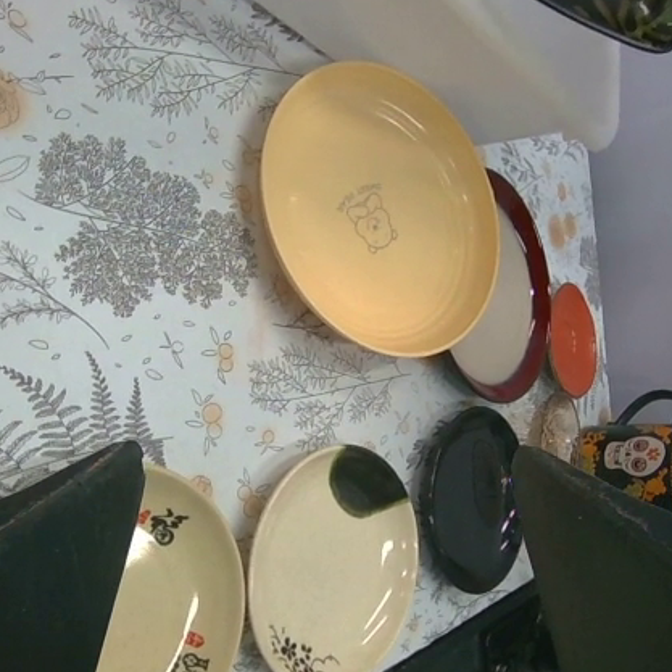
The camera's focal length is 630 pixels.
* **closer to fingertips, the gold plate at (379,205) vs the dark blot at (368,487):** The dark blot.
